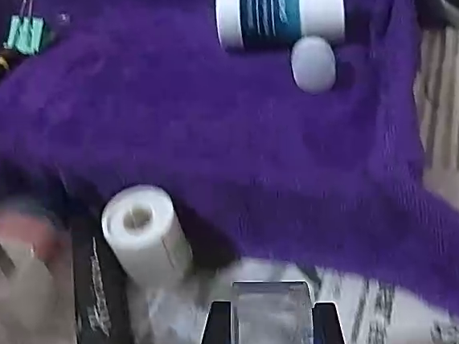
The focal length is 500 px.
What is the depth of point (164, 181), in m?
0.186
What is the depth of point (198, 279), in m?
0.196
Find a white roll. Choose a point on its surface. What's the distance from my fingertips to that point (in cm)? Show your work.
Where the fingertips would meet: at (277, 328), depth ≈ 12.9 cm
White roll: at (140, 223), depth ≈ 18.8 cm
Ahead = object depth − fingertip depth = 18.8 − 12.9 = 5.9 cm
Right of the fingertips ≈ -5.3 cm
Down from the fingertips ≈ -2.4 cm
Straight-line distance = √(ahead² + right² + down²) = √(5.9² + (-5.3)² + (-2.4)²) = 8.3 cm
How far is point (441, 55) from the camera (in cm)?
29.1
